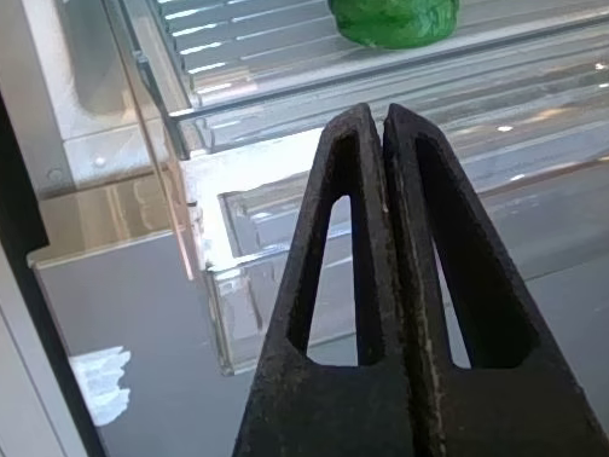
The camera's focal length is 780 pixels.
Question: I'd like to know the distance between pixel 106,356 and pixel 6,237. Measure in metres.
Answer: 0.120

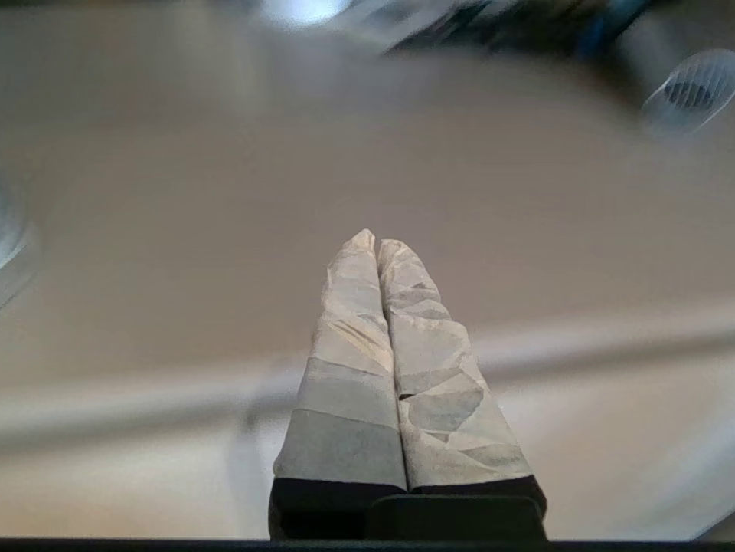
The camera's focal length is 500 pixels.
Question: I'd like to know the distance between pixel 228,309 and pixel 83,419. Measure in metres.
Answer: 0.079

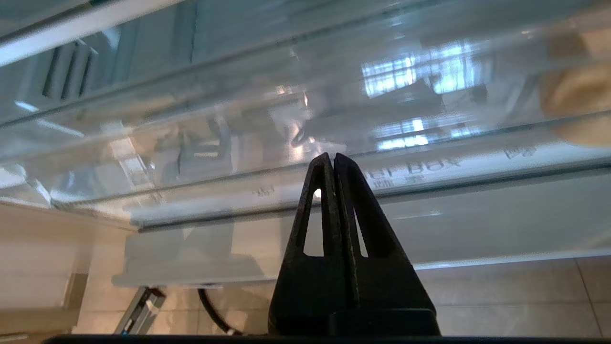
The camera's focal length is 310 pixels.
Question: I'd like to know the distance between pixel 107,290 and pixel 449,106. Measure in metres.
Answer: 1.563

